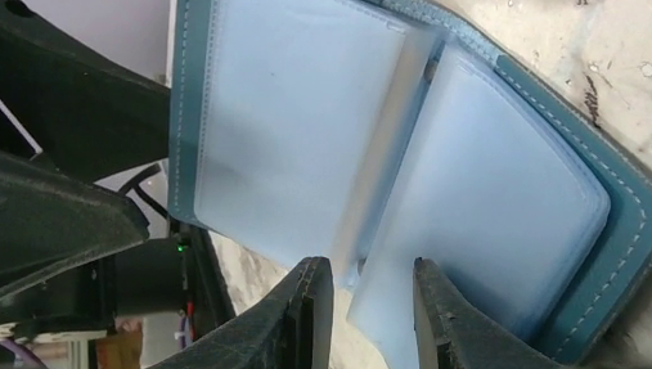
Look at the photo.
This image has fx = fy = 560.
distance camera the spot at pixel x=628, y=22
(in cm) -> 9.6 centimetres
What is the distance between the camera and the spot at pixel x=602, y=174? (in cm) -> 9.7 centimetres
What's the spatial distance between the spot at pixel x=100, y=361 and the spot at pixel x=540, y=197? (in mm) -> 2753 millimetres
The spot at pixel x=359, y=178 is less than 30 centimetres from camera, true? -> yes
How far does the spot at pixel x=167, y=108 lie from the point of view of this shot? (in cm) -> 19.1 centimetres
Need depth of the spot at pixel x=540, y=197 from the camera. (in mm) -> 107 millimetres
